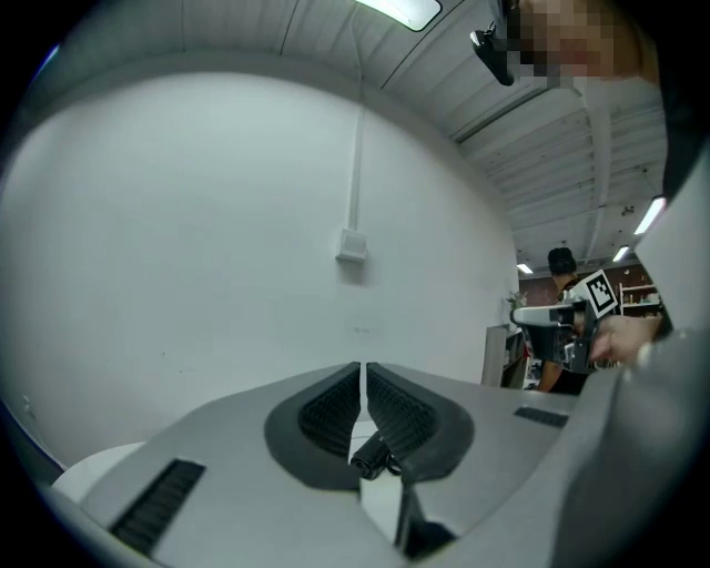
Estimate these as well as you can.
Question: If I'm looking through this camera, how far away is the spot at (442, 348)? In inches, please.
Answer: 27.8 in.

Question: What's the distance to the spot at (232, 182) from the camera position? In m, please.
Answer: 0.378 m.

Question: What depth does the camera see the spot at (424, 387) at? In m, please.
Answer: 0.070 m.

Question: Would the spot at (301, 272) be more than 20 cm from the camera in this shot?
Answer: Yes.

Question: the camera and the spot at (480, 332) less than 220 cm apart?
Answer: Yes.

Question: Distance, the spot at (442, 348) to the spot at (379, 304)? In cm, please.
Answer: 42.0 cm.

